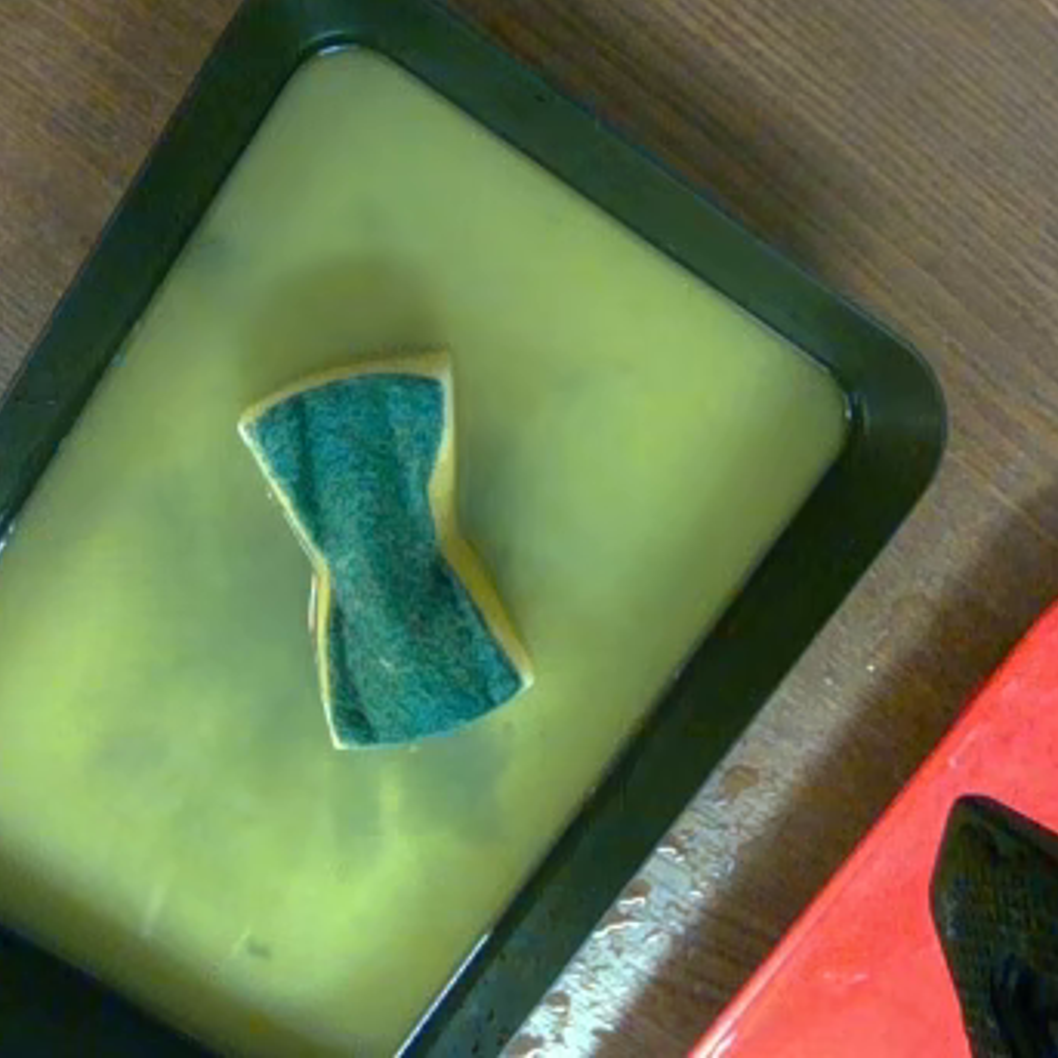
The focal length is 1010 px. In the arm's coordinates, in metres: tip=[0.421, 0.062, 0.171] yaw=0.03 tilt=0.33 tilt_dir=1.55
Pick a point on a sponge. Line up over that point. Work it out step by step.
Sponge: at (424, 661)
Where the gripper would land: (437, 568)
Offset right in the image ≈ -0.003 m
Offset up in the image ≈ -0.023 m
Image right, in the arm's axes = (cos(yaw), sin(yaw)) = (cos(0.03), sin(0.03)) = (1.000, 0.030)
Image up, in the arm's axes = (-sin(yaw), cos(yaw)) = (-0.030, 1.000)
Move = offset right × image right + offset up × image up = -0.003 × (1.000, 0.030) + (-0.023) × (-0.030, 1.000) = (-0.002, -0.023) m
Goal = tip + move = (0.421, 0.062) + (-0.002, -0.023) = (0.419, 0.039) m
Length of the move = √((-0.002)² + (-0.023)²) = 0.023 m
Lined up before the move (within 0.02 m)? 0.023 ≥ 0.02, so no
